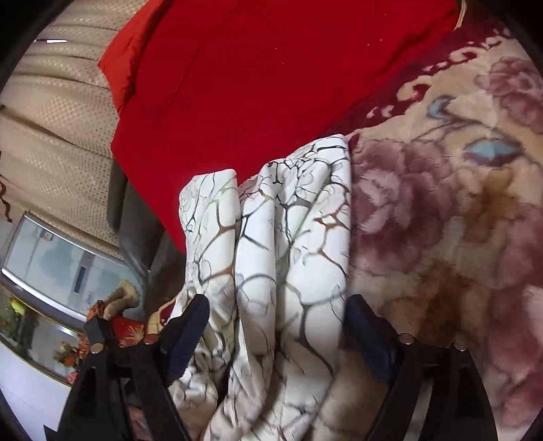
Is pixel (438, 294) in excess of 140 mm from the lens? Nope.
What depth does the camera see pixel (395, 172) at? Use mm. About 152 mm.
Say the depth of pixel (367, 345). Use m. About 0.083 m.
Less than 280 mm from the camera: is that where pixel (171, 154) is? Nope.
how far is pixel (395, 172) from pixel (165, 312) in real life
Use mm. About 899 mm.
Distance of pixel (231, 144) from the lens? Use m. About 0.389 m.
